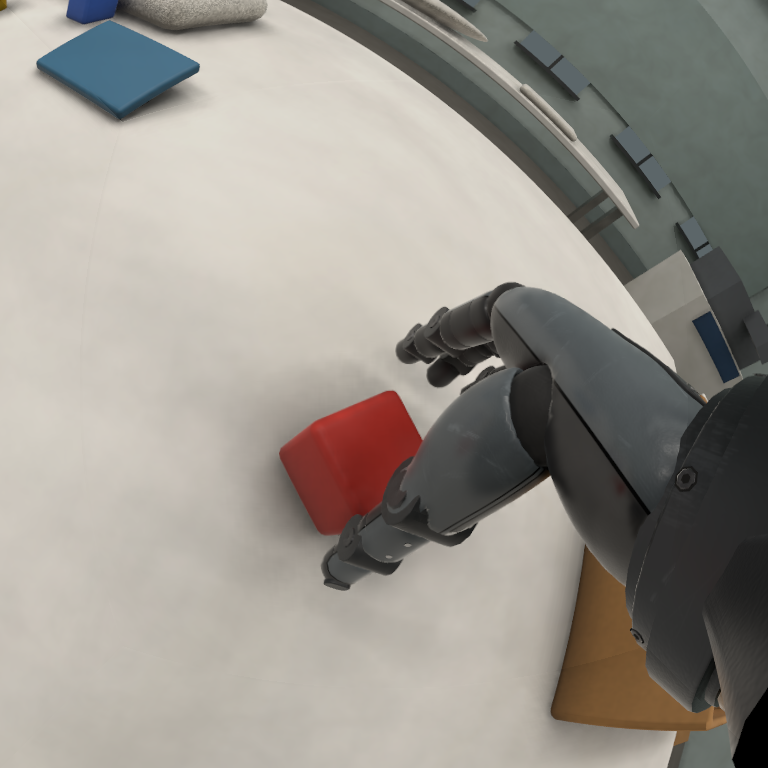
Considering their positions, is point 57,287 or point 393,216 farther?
point 393,216

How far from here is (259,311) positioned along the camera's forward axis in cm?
21.2

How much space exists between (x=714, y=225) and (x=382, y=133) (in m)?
5.695

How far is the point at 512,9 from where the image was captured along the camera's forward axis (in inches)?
107.08

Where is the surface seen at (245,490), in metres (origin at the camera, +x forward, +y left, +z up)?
(0.170, 0.065, -0.050)

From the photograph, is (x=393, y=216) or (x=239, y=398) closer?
(x=239, y=398)

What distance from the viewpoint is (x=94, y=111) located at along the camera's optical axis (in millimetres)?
189

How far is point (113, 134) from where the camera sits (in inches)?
7.64

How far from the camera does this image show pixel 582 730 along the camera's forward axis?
21.1 cm

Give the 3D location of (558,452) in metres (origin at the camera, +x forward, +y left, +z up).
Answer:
(0.070, -0.034, -0.013)

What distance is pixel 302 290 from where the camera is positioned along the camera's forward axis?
0.771 ft

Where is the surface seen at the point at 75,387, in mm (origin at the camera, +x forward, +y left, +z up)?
(140, 143, -2)

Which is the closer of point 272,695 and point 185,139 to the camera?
point 272,695

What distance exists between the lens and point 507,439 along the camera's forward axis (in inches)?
3.25

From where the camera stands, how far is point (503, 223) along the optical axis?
0.452 m

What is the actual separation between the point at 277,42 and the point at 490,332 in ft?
1.788

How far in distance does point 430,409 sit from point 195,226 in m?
0.193

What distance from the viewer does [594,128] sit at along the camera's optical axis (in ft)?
11.517

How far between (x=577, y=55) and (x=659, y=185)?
191.4 centimetres

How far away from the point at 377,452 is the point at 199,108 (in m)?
0.322

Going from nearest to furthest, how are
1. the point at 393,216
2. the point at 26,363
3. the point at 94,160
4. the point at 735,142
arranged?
the point at 26,363
the point at 94,160
the point at 393,216
the point at 735,142

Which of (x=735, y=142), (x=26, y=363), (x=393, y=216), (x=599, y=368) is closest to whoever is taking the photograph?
(x=599, y=368)

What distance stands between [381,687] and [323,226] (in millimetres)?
300
